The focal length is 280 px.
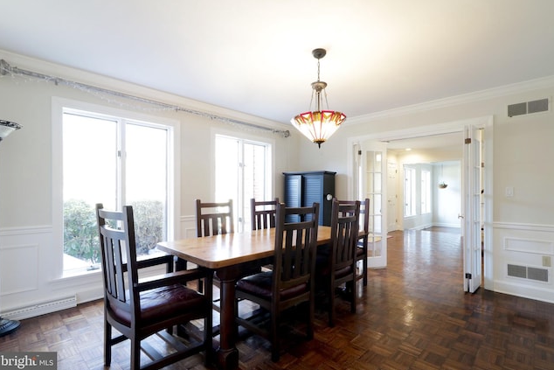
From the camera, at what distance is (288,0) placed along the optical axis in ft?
5.99

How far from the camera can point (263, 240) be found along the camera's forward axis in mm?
2464

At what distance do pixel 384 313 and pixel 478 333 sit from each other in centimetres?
76

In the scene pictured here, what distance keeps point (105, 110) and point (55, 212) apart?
123 cm

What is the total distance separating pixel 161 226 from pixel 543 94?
4919 mm

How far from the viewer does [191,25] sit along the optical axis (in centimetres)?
212

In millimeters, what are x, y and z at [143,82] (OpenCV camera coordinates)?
(-1586, -1215, 3270)

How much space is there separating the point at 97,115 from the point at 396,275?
4.38 m

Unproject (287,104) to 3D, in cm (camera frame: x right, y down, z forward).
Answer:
(15, -119, 407)

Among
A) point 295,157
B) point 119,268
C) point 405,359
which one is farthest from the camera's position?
point 295,157

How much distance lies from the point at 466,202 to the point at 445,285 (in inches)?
43.3

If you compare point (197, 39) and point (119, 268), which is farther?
point (197, 39)

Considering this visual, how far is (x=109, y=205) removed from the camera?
3291 millimetres

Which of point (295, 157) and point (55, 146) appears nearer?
point (55, 146)

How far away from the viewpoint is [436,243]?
6420 millimetres

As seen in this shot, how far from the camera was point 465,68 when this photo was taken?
2828 mm

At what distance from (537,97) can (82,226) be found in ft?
17.8

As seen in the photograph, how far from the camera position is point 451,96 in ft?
12.0

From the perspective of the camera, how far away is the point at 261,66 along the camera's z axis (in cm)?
280

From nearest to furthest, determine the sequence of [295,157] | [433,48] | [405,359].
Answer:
[405,359] → [433,48] → [295,157]

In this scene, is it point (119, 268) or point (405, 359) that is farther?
point (405, 359)

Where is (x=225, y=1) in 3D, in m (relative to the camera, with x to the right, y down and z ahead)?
(-0.35, -1.23, 1.84)

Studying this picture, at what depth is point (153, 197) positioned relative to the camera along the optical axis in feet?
12.0
